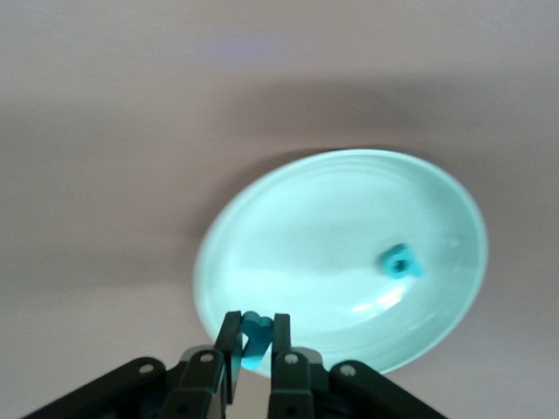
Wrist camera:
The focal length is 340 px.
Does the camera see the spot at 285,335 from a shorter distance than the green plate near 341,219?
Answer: yes
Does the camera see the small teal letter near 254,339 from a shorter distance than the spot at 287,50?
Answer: yes
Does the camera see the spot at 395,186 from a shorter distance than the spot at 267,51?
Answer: no
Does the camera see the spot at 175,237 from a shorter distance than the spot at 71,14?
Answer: no
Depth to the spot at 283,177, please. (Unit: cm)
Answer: 20.4
